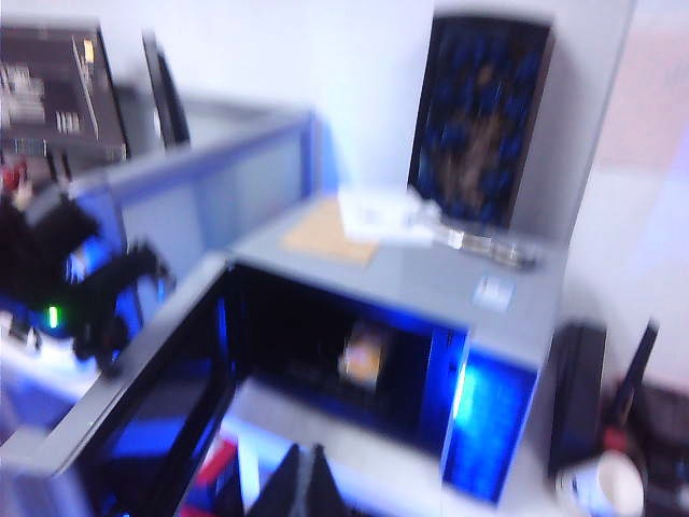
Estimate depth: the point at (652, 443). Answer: Roughly 671 mm
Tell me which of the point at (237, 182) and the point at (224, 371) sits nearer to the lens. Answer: The point at (224, 371)
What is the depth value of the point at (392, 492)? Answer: Roughly 677 mm
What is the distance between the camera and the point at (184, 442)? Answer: Roughly 634 mm
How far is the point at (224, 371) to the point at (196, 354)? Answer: Roughly 115 mm
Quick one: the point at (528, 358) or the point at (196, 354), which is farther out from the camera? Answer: The point at (196, 354)
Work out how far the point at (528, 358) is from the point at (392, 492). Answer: Roughly 293 mm
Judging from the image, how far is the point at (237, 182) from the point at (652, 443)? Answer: Roughly 796 mm
